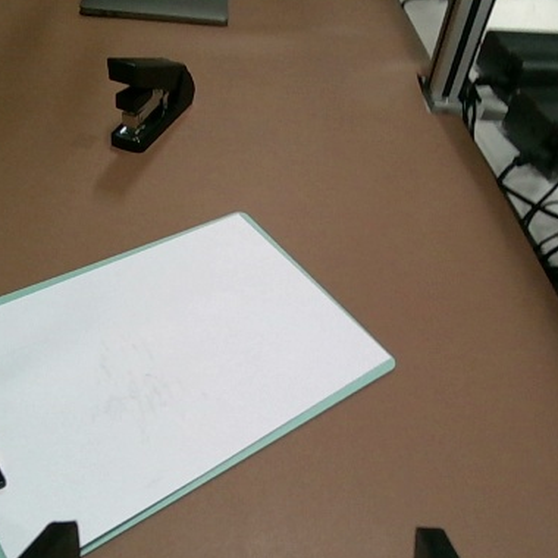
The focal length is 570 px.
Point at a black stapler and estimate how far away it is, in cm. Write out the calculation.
Position in the image: (160, 91)
Opposite edges: (150, 59), (150, 144)
Span in pixels = 144 - 59 = 85 px
Physical span: about 8.5 cm
Distance = focal length * physical span / span in pixels = 570 * 8.5 / 85 = 57.0 cm
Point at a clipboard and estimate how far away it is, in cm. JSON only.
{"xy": [88, 395], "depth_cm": 39.6}
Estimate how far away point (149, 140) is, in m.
0.609
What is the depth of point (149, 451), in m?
0.373
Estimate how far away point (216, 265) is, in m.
0.499
